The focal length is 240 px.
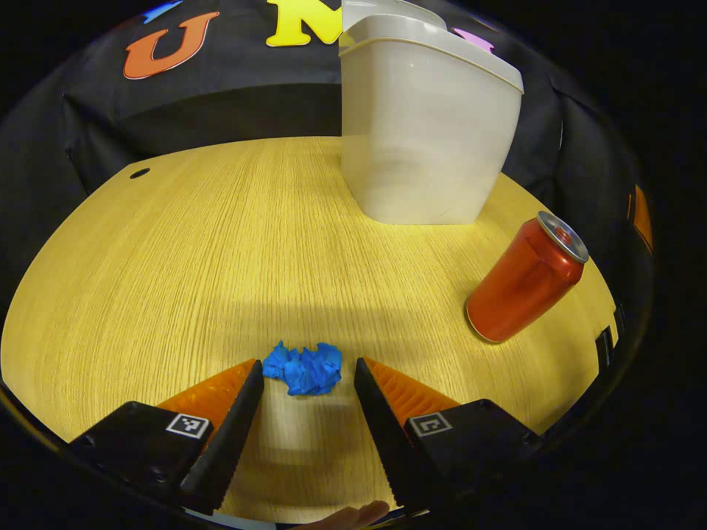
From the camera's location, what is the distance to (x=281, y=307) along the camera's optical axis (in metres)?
0.170

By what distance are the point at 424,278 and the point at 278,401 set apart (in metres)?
0.168

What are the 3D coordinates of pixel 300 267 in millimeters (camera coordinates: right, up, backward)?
(-46, -2, -201)

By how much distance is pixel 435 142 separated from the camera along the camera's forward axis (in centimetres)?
18.8

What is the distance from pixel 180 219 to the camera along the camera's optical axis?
0.745 feet

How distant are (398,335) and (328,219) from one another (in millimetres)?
160

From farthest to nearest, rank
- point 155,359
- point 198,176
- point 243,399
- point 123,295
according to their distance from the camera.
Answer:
1. point 198,176
2. point 123,295
3. point 155,359
4. point 243,399

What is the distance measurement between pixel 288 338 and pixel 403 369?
0.086m

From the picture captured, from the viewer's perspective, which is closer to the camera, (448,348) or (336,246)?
(448,348)

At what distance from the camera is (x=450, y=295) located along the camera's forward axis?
20.5cm

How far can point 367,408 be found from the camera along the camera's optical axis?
0.110 meters

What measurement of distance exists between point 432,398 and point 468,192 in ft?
0.820

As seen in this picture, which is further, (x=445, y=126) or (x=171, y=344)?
(x=445, y=126)

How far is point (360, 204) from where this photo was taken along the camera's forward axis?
277mm

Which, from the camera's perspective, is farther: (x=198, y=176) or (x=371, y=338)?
(x=198, y=176)

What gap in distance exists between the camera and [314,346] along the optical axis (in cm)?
15.3

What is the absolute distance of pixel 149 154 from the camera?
388 millimetres

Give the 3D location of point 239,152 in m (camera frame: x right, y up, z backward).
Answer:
(-0.231, 0.280, -0.410)

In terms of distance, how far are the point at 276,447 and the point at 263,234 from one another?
0.704 ft

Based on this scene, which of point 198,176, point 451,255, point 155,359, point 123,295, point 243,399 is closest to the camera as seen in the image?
point 243,399

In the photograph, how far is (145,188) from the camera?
0.285m

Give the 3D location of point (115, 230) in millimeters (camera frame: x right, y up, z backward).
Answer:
(-323, 60, -196)

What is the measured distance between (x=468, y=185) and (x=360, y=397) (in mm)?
262
